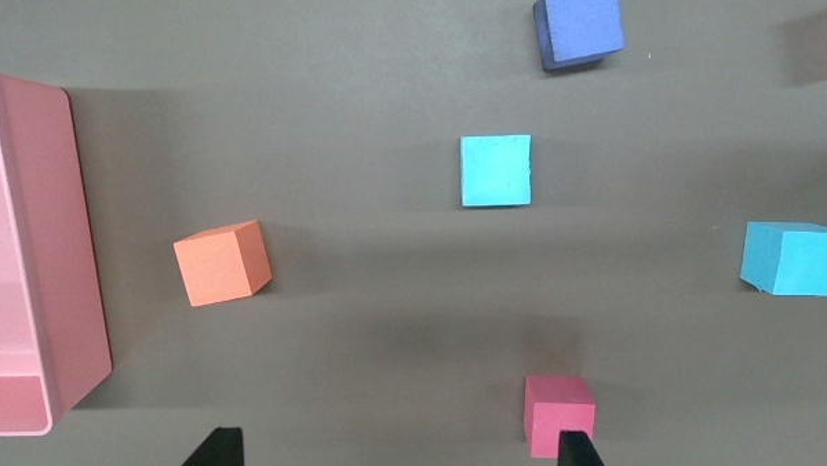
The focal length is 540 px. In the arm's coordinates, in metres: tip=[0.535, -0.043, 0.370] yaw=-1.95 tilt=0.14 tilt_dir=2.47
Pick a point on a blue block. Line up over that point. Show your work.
Blue block: at (789, 258)
Going straight down, the gripper lands at: (442, 217)
Offset right in the picture ≈ 0.309 m
Offset up in the picture ≈ -0.030 m
Picture right, in the arm's axes = (cos(yaw), sin(yaw)) = (cos(-1.95), sin(-1.95)) = (-0.370, -0.929)
Picture up, in the arm's axes = (-sin(yaw), cos(yaw)) = (0.929, -0.370)
Move = offset right * picture right + offset up * picture up = 0.309 * (-0.370, -0.929) + (-0.030) * (0.929, -0.370) = (-0.142, -0.276) m
New position = tip + move = (0.535, -0.043) + (-0.142, -0.276) = (0.393, -0.319) m
Distance to move = sqrt((-0.142)^2 + (-0.276)^2) = 0.310 m
Lined up before moving (within 0.02 m)? 0.310 >= 0.02, so no
